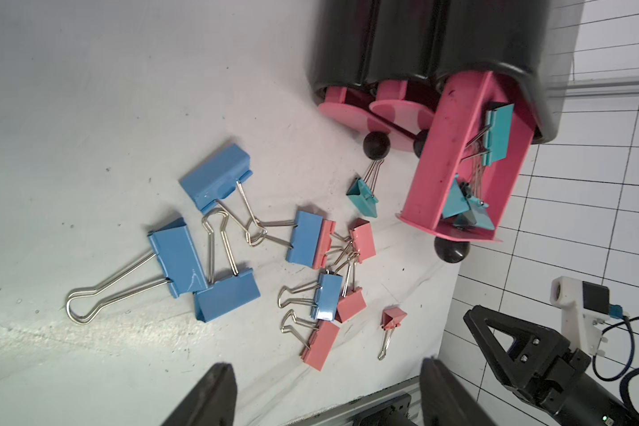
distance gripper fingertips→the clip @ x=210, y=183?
16.6 centimetres
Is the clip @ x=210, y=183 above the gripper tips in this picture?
yes
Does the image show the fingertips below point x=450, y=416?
no
